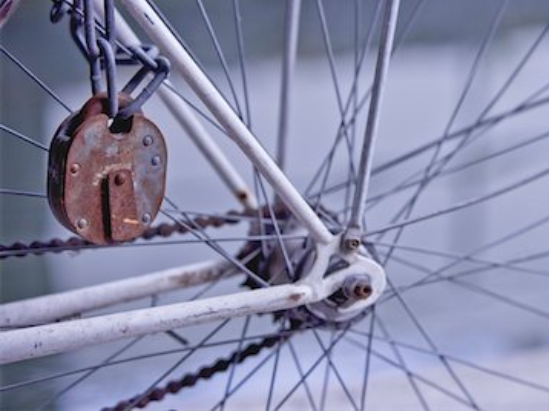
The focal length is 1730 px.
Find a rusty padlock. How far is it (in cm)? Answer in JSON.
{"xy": [106, 174], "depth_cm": 110.3}
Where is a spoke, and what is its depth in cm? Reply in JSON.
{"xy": [503, 115], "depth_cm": 136.9}
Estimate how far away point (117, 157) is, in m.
1.107
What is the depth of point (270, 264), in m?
1.305
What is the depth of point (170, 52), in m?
1.120
